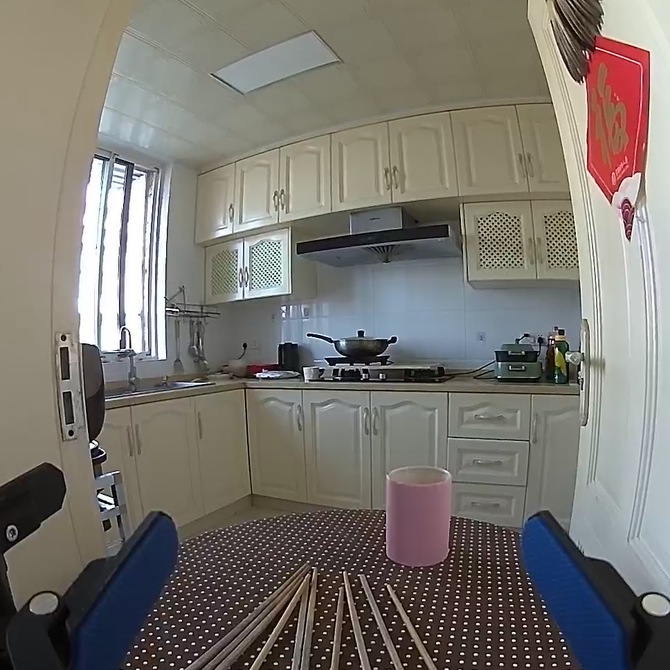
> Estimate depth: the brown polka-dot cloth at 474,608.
39.8 cm
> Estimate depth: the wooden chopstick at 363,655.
32.4 cm
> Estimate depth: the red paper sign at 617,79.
43.1 cm
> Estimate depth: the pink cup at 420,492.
48.1 cm
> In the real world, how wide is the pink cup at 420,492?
7.8 cm
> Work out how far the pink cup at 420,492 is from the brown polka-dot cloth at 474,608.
14.8 cm
